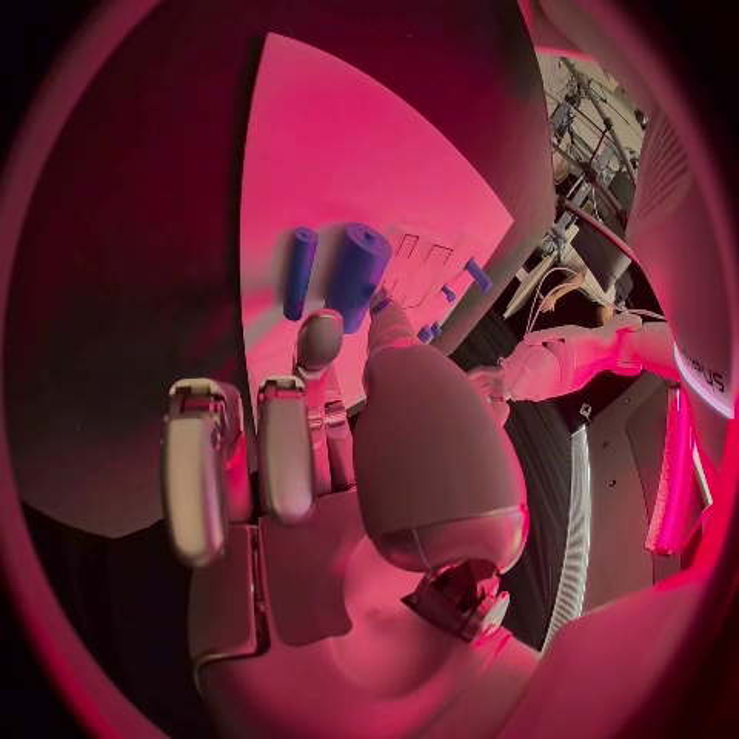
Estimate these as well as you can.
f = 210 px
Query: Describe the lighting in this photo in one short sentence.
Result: A strong pink-red light tints most of the scene.
Query: I'm trying to figure out if pixel column 324, row 213 or pixel column 257, row 163 is closer to the camera. Which?
Result: pixel column 257, row 163
Query: what is distance between the wide block @ column 361, row 270 and the narrow block @ column 299, row 273
In m, please.
Result: ~0.036 meters
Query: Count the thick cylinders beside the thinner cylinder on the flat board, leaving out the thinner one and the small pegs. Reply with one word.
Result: One
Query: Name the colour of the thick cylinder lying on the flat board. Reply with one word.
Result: Blue
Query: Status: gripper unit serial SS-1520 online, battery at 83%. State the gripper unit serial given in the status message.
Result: Serial SS-1520
